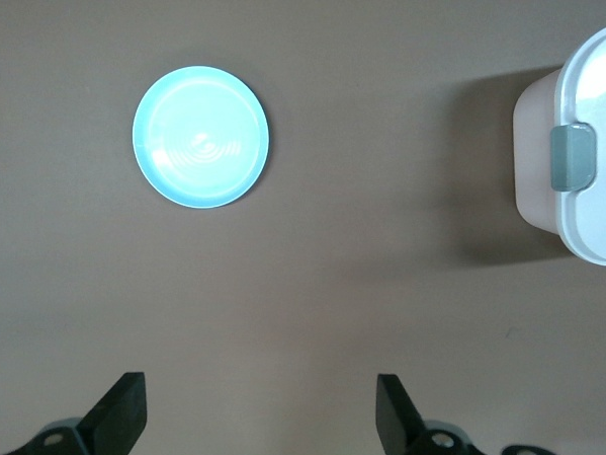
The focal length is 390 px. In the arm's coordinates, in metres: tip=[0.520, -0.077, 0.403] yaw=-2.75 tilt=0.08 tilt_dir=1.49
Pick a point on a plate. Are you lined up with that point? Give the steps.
Plate: pixel (199, 136)
Spot straight below the gripper: (288, 246)
Offset right in the picture ≈ -0.120 m
Offset up in the picture ≈ 0.155 m
Picture right, in the arm's axes = (cos(yaw), sin(yaw)) = (cos(-2.75), sin(-2.75)) = (-0.924, -0.382)
Picture up, in the arm's axes = (-sin(yaw), cos(yaw)) = (0.382, -0.924)
Move = offset right × picture right + offset up × picture up = -0.120 × (-0.924, -0.382) + 0.155 × (0.382, -0.924) = (0.170, -0.097) m
Target = tip + move = (0.520, -0.077) + (0.170, -0.097) = (0.690, -0.174) m
Distance to move = √(0.170² + (-0.097)²) = 0.196 m
Lined up (within 0.02 m)? 0.196 ≥ 0.02, so no
